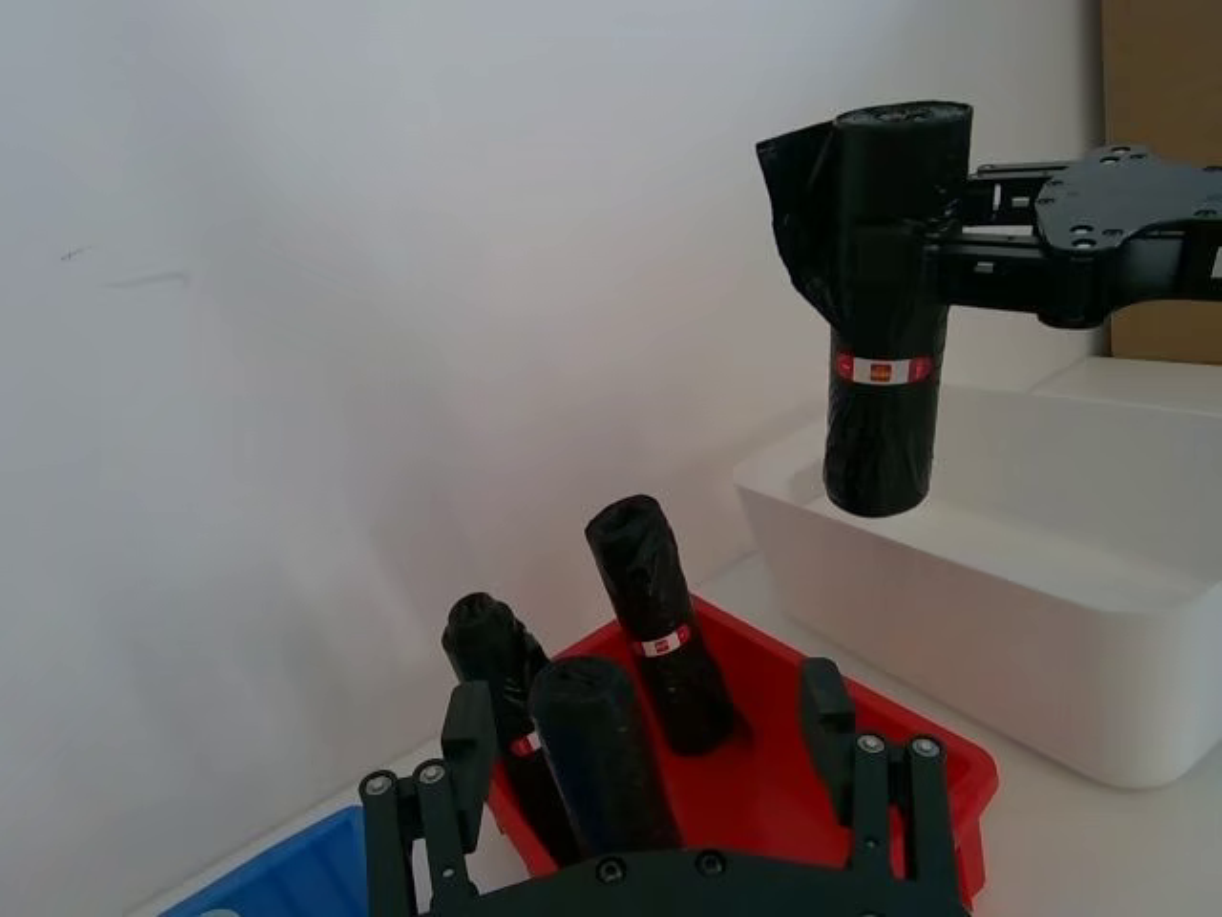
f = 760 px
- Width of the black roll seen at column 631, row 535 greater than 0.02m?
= Yes
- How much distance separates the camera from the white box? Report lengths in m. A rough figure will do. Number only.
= 0.33
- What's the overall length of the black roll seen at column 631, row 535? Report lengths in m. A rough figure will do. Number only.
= 0.16
